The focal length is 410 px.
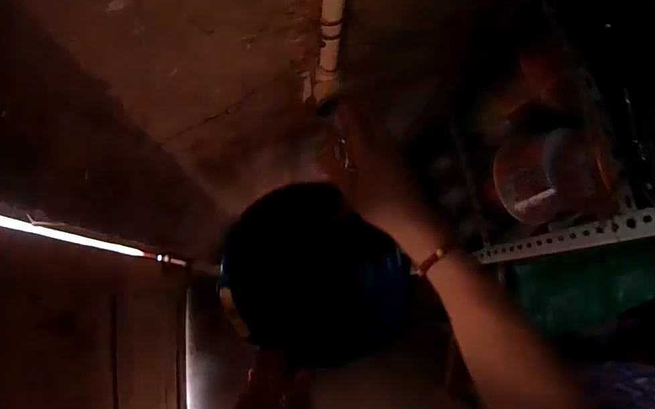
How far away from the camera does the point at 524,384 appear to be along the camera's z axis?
0.268 metres

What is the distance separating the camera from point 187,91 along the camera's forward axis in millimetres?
428

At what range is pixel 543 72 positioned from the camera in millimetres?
433

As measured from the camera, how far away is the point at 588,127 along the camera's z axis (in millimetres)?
357

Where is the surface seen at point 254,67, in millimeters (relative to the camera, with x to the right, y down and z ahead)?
(-80, -152, 432)

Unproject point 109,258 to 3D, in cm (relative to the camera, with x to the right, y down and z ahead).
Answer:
(-40.6, 9.6, 69.0)

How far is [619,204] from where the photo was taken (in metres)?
0.331

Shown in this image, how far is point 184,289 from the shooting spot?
1.238 metres

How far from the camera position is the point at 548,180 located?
47.2cm

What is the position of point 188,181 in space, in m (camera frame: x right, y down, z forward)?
(-0.242, -0.042, 0.690)

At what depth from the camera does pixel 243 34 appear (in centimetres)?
36.2

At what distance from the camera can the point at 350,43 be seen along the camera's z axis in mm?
435
